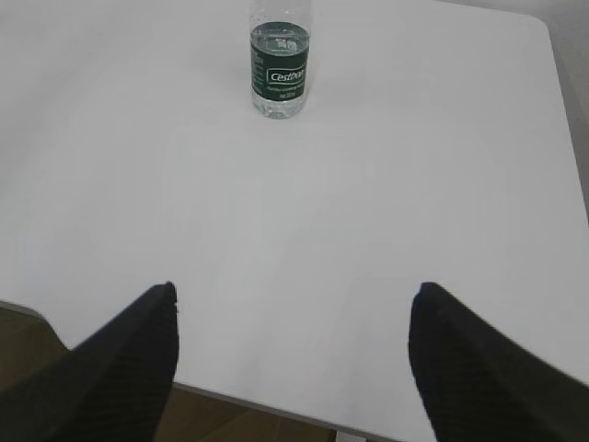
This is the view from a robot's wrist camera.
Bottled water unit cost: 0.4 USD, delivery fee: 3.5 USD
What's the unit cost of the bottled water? The bottled water costs 0.4 USD per unit.
How far does the spot at pixel (200, 238) lie from the point of view of this shot? [inches] Approx. 15.6 inches
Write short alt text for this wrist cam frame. A clear bottle with a dark green label stands on a white table, with two dark gripper fingers in the foreground.
Identify the one closer to the camera: the spot at pixel (436, 314) or the bottle located at (278, 68). The spot at pixel (436, 314)
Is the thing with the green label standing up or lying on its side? standing upright
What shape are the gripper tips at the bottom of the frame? blunt, with rounded corners
